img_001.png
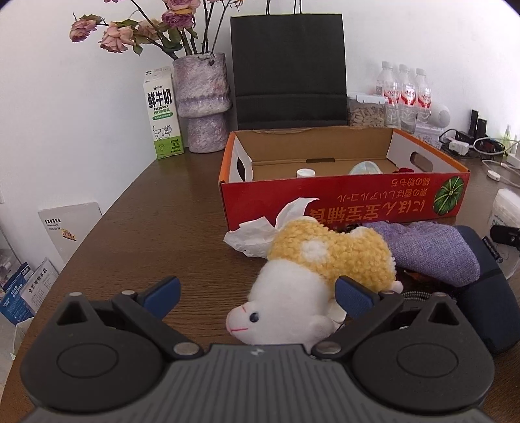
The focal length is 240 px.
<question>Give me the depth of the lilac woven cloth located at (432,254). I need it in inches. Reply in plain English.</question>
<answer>6.4 inches from the camera.</answer>
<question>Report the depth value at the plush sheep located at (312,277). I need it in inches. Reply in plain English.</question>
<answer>Depth: 6.0 inches.</answer>
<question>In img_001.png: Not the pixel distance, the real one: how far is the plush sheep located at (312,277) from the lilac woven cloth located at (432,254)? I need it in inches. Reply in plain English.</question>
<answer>My estimate is 4.4 inches.</answer>
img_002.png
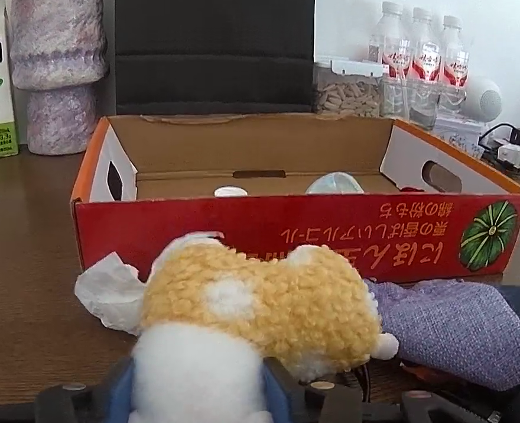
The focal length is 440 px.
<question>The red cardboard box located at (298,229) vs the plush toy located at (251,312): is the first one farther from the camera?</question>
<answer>yep</answer>
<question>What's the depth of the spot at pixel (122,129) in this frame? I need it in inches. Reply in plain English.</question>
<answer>16.8 inches or so.</answer>
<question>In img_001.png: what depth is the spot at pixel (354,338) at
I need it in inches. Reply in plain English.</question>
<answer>Estimated at 2.5 inches.</answer>
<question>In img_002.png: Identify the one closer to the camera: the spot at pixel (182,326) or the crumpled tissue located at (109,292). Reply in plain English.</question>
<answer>The spot at pixel (182,326) is nearer the lens.</answer>
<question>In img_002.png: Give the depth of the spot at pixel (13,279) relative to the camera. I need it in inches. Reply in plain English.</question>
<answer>It's roughly 10.7 inches from the lens.</answer>
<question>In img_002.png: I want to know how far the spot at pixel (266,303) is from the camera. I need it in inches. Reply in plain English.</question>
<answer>Roughly 6.1 inches from the viewpoint.</answer>
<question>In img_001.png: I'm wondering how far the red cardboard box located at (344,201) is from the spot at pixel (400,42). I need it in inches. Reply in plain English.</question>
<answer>24.5 inches or so.</answer>
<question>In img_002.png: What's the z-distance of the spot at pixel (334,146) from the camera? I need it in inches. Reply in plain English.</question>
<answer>Somewhere near 19.4 inches.</answer>
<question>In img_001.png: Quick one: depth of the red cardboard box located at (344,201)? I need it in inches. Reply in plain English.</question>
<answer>It's roughly 9.6 inches from the lens.</answer>
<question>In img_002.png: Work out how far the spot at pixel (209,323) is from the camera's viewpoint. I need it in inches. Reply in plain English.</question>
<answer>Somewhere near 5.7 inches.</answer>
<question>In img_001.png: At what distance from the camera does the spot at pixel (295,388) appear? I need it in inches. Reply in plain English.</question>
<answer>Its depth is about 1.8 inches.</answer>
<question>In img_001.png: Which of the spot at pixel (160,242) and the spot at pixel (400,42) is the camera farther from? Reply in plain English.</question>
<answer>The spot at pixel (400,42) is further.</answer>
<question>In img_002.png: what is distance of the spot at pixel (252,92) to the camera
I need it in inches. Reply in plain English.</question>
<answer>It's about 22.1 inches away.</answer>
